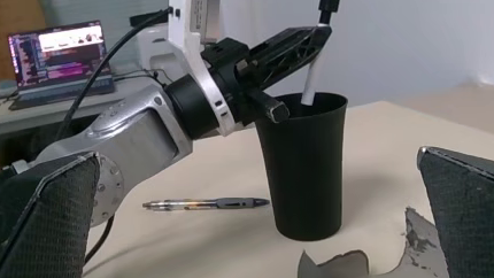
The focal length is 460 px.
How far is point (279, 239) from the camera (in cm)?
40.7
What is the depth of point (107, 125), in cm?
33.2
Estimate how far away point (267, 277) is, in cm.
35.8
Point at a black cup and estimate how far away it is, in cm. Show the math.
Location: (302, 147)
Endpoints: (266, 164), (341, 168)
Size in the image = √((341 − 266)² + (168 − 164)²) = 75 px
True size ≈ 6.5 cm
Depth = focal length × true size ÷ size in the image = 460 × 6.5 ÷ 75 = 39.9 cm
